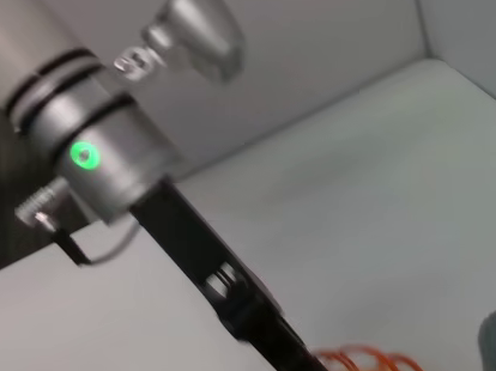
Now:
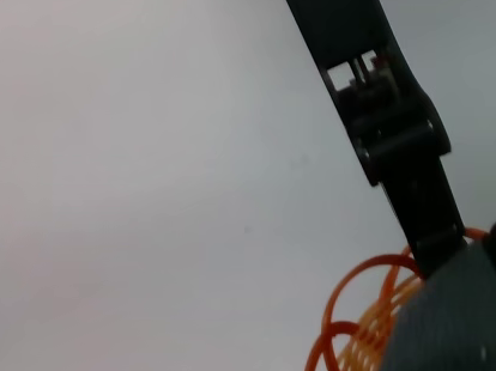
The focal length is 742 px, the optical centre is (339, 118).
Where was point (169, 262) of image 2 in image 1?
out of view
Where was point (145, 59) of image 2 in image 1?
[121, 321]
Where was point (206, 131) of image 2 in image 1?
[176, 360]
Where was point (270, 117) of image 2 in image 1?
[221, 335]
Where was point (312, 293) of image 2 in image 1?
out of view
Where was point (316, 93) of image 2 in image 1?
hidden
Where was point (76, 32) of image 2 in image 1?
[66, 318]
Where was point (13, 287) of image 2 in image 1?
out of view
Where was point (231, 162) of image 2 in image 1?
out of view
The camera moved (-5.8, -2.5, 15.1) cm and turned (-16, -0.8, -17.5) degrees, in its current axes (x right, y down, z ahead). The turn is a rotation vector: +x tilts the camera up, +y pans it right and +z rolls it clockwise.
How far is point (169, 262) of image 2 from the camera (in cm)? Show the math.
Match in image 1: out of view, so can't triangulate
Depth by eye ≈ 35.9 cm
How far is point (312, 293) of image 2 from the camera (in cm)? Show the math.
Match in image 1: out of view, so can't triangulate
Depth by eye ≈ 35.4 cm
